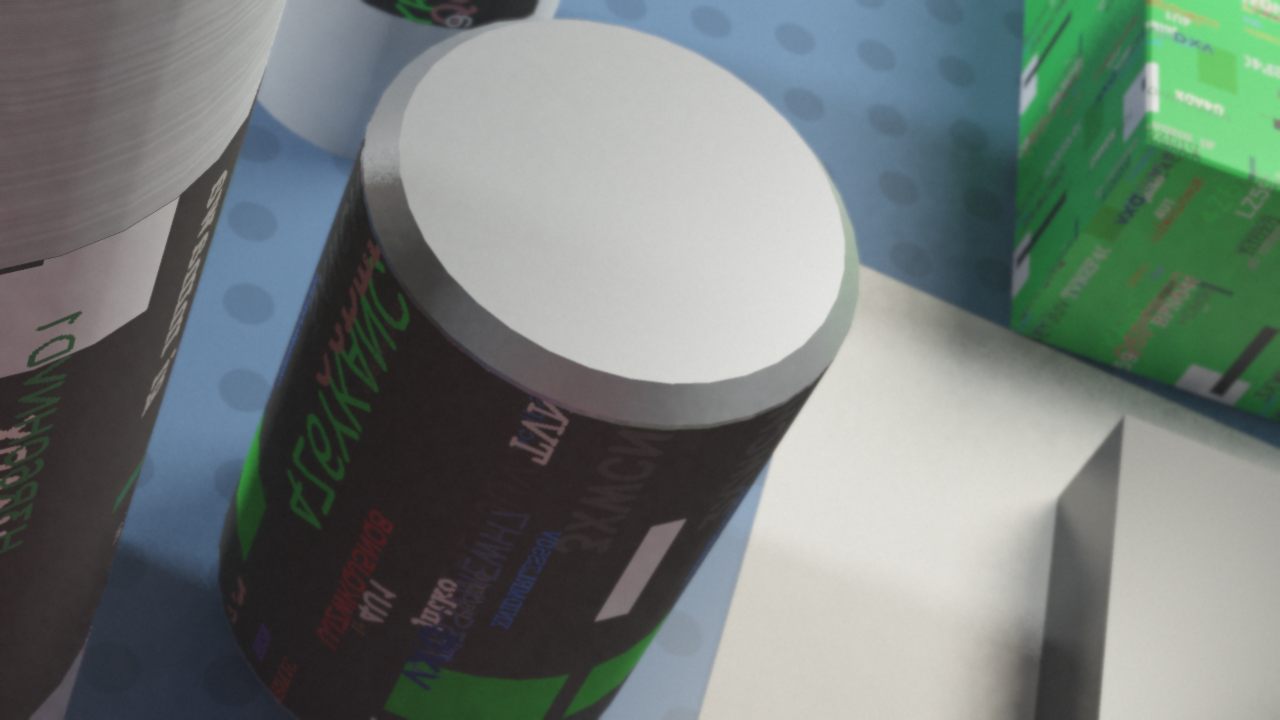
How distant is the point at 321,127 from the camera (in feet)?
1.569

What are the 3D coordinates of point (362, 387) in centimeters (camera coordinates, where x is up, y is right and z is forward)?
(-0.4, -3.9, 34.5)

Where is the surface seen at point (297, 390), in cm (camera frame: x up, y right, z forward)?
(-0.5, -5.1, 36.6)

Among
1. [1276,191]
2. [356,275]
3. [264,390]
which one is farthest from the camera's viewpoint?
[1276,191]

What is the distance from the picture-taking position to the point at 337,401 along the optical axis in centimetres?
35.2

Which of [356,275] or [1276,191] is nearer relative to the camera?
[356,275]

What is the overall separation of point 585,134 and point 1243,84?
7.47 inches

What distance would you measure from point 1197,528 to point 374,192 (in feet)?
0.635

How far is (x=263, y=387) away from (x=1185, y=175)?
18.0cm

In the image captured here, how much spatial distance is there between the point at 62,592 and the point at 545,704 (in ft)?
0.313

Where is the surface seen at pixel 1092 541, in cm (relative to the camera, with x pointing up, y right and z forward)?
(-3.4, 8.4, 46.0)

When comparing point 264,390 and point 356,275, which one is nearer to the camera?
point 356,275

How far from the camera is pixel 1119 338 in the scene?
51.1cm

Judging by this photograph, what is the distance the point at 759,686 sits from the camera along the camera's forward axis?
1.441 feet

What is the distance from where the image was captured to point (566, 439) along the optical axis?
0.330m

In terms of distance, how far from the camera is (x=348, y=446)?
354 mm

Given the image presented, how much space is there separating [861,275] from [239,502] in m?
0.162

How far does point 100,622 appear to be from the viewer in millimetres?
404

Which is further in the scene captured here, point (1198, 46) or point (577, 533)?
point (1198, 46)

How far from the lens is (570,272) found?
333mm

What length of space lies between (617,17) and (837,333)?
0.202 m

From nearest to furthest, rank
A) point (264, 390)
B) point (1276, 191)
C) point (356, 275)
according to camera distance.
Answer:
point (356, 275) → point (264, 390) → point (1276, 191)

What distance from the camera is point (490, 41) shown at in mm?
355
